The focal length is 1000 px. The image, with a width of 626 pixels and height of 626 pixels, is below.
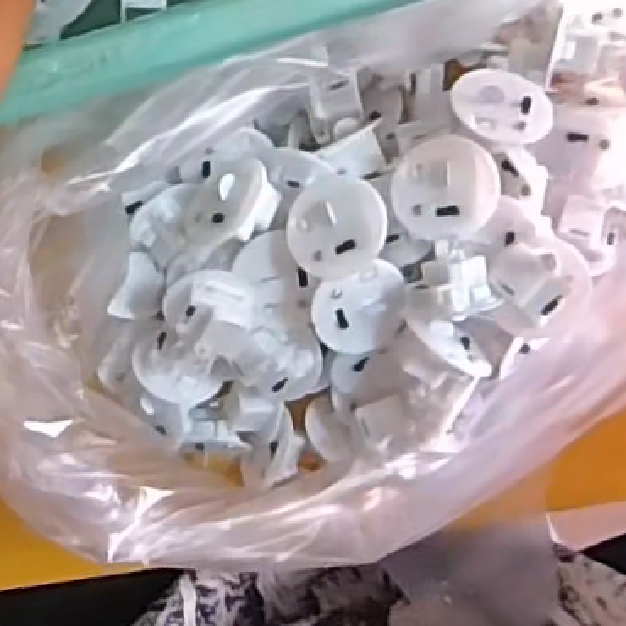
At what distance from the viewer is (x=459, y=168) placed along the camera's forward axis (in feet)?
1.048

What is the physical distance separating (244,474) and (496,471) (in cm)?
10.6

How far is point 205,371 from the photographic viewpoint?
34.7 centimetres

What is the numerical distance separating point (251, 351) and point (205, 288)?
2.7cm

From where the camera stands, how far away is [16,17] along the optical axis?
258 mm

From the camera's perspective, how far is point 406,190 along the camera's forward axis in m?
0.323

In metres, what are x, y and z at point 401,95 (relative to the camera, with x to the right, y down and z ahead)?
(0.030, -0.075, 0.356)

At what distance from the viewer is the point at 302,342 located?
1.120 ft

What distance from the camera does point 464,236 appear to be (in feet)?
1.044

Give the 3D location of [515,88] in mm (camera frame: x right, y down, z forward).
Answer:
(65, -72, 334)

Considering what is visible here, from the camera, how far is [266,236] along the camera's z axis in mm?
333

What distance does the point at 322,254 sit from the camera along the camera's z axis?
0.323 m

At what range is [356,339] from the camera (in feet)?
1.097

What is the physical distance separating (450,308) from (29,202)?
0.425 feet

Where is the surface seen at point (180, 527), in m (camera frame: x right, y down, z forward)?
(-0.042, 0.068, 0.312)
